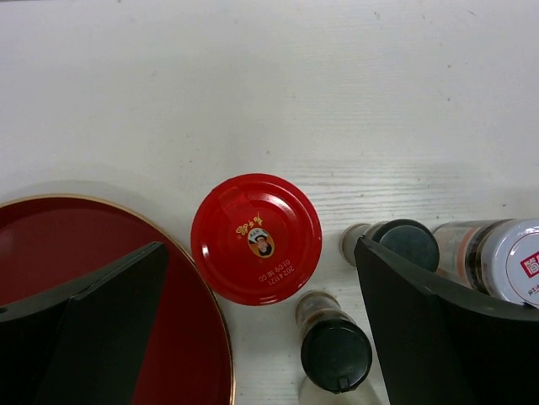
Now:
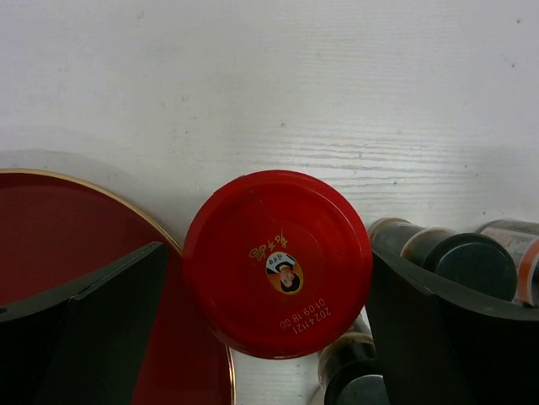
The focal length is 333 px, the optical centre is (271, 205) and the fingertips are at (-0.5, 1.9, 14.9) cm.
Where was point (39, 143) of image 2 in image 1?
[71, 174]
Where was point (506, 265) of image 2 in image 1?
[429, 241]
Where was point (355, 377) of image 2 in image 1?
[324, 330]
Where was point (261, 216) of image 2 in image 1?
[245, 203]
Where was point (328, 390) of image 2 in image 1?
[303, 344]
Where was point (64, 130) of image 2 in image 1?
[92, 164]
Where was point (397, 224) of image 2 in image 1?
[364, 227]
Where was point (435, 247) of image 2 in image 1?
[379, 229]
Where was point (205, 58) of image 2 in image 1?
[204, 104]
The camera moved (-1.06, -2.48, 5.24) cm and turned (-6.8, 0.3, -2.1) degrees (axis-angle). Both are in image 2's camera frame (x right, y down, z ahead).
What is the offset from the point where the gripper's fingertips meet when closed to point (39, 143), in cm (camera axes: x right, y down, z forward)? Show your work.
Match in image 1: (71, 174)
Lens distortion: small
Without the rotation = (71, 174) rotated by (6.8, -0.3, 2.1) degrees = (67, 126)
Disparity in x = 67 - 39 = 28 px
Pixels from centre = 67 - 271 = -204 px
Depth = (focal length × move right - pixels from centre × move ahead) / disparity = (333 × (-1.06) - (-204) × 5.24) / 28 = (-352.98 - (-1068.96)) / 28 = 715.98 / 28 = 25.6 cm
Right of the camera ≈ -18.1 cm
Down from the camera ≈ -4.9 cm
Offset = (right, down, depth) - fingertips = (-18.1, -4.9, 25.6) - (-0.5, 1.9, 14.9) = (-17.6, -6.8, 10.7) cm
Would the fingertips close on that exact spot? no
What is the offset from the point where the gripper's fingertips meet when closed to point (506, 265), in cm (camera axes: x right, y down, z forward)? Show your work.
Match in image 1: (429, 241)
Lens distortion: small
Without the rotation = (429, 241) rotated by (6.8, -0.3, 2.1) degrees = (425, 207)
Disparity in x = 425 - 506 = -81 px
Pixels from centre = 425 - 271 = 154 px
Depth = (focal length × move right - pixels from centre × move ahead) / disparity = (333 × (-1.06) - 154 × 5.24) / (-81) = (-352.98 - 806.96) / (-81) = -1159.94 / (-81) = 14.3 cm
Right of the camera ≈ 10.3 cm
Down from the camera ≈ 2.6 cm
Offset = (right, down, depth) - fingertips = (10.3, 2.6, 14.3) - (-0.5, 1.9, 14.9) = (10.8, 0.7, -0.6) cm
Would the fingertips close on that exact spot? no
